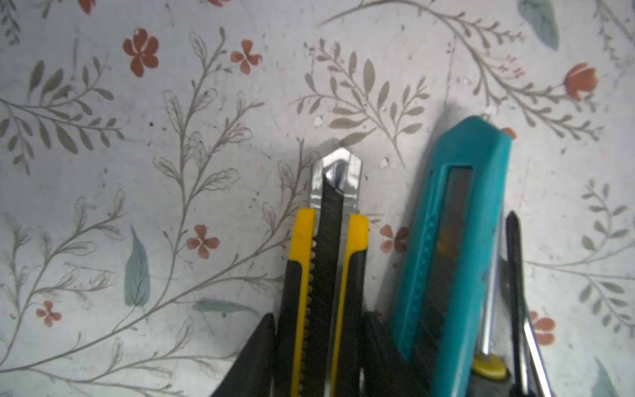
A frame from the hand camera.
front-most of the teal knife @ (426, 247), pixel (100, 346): the teal knife @ (426, 247)
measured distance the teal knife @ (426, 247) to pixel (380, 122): 4.9 cm
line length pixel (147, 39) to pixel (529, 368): 20.3 cm
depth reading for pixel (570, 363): 9.3 cm
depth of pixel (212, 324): 10.3 cm
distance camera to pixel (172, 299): 10.3 cm
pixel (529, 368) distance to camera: 9.0 cm
